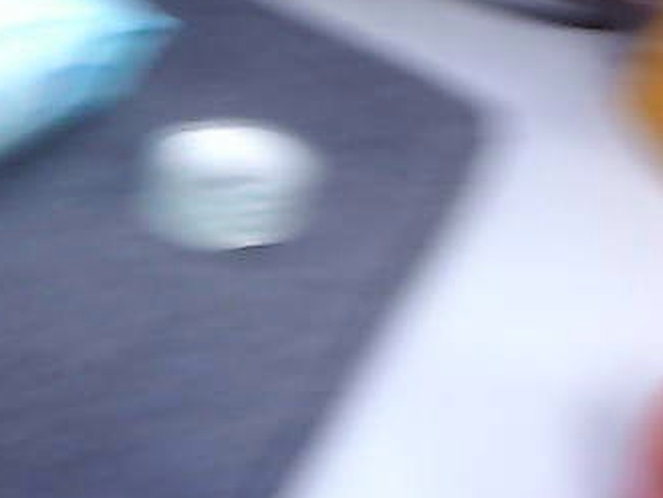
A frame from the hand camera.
the tape roll at pixel [230, 180] distance from viewpoint: 28.0 cm.
distance camera to pixel [283, 305]: 27.0 cm.
camera depth of pixel [101, 450]: 21.8 cm.
range to the grey mat at pixel [69, 396]: 22.7 cm.
depth difference (pixel [146, 89] farther than pixel [63, 67]): 4.7 cm.
closer one (pixel [454, 365], pixel [212, 335]): Pixel [212, 335].
